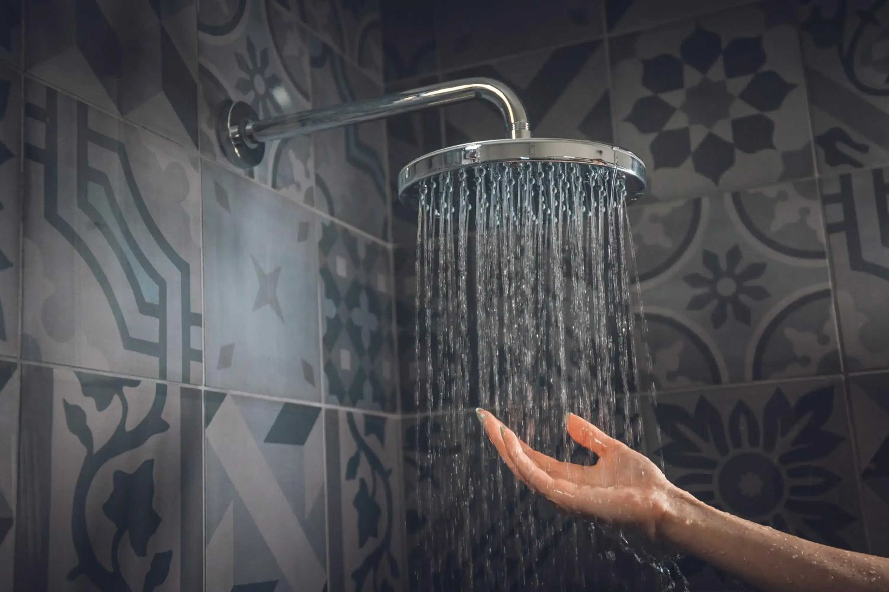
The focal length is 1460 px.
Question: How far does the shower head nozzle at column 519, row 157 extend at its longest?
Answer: 0.182 m end to end.

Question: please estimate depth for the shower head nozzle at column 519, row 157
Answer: Somewhere near 1.109 m.

